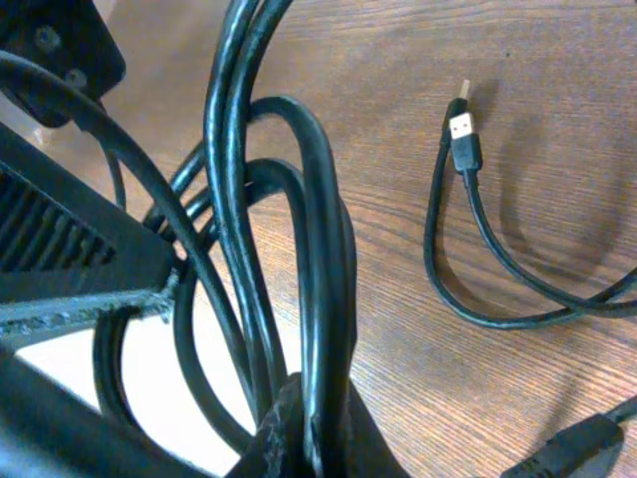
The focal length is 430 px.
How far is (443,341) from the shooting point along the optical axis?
9.14 inches

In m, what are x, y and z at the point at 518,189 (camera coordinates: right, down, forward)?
(0.110, -0.027, 0.234)

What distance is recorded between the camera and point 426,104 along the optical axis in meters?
0.292

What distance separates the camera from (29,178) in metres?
0.121

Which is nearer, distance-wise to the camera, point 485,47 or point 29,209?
point 29,209

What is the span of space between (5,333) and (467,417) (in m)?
0.196

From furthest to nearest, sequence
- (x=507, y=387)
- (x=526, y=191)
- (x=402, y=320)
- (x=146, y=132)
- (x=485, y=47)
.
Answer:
1. (x=146, y=132)
2. (x=485, y=47)
3. (x=402, y=320)
4. (x=526, y=191)
5. (x=507, y=387)

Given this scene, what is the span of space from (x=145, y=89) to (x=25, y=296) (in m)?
0.572

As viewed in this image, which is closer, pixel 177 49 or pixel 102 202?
pixel 102 202

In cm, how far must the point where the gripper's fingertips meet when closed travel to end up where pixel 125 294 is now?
6.0

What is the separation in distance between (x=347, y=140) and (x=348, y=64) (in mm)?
75

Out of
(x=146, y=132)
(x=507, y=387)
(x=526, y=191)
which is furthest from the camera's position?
(x=146, y=132)

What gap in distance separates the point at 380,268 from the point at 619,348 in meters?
0.131

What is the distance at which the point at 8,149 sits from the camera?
4.80 inches

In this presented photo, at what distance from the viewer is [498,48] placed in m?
0.271

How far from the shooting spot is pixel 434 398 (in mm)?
225

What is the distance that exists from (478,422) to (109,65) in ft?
0.760

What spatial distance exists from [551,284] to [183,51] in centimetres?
53.9

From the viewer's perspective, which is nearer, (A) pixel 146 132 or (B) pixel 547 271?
(B) pixel 547 271

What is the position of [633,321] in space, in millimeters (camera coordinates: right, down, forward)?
(137, 36, 183)

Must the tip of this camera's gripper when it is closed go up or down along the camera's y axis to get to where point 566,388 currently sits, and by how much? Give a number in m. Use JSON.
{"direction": "down", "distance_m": 0.032}

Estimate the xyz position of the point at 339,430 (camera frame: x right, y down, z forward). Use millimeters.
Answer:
(3, 30, 66)

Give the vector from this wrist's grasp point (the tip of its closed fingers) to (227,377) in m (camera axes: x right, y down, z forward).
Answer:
(-0.069, 0.069, 0.227)

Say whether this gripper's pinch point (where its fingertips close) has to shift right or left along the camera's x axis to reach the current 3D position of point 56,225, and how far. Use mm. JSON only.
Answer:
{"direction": "left", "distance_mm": 75}

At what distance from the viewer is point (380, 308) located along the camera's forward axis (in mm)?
263

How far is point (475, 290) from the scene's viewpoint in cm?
23.0

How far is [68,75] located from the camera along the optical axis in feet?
0.548
